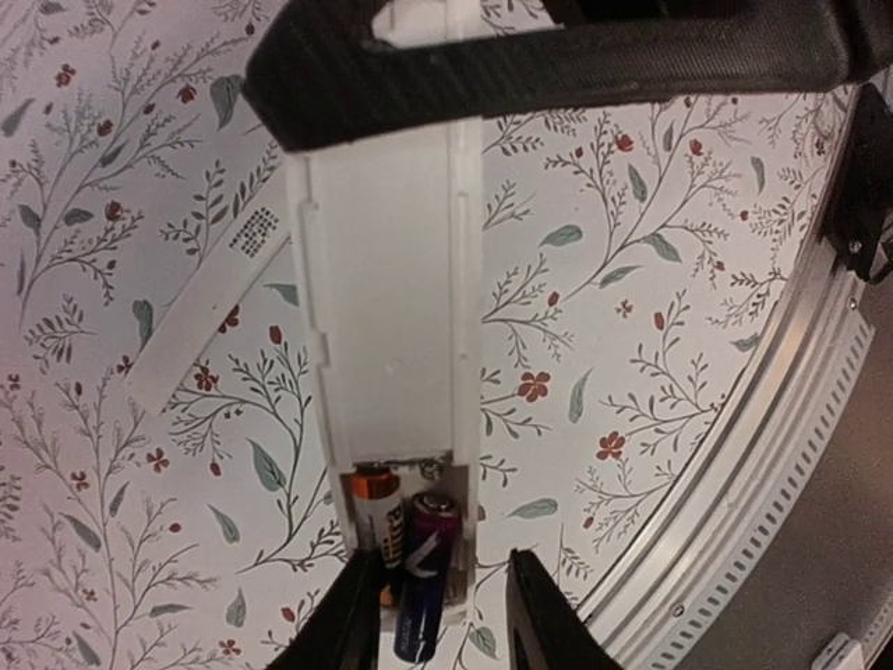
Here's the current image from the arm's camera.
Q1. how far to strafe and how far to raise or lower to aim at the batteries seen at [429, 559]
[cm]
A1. Left: 0.3 cm and up: 0.3 cm

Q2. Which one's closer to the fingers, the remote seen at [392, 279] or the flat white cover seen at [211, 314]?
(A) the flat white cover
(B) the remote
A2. B

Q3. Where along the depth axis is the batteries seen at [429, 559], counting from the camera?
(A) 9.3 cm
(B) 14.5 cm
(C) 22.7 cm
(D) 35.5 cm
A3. A

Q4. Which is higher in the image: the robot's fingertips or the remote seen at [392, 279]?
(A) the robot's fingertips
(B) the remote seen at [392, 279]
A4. B

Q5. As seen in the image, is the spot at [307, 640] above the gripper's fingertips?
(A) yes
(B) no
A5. B

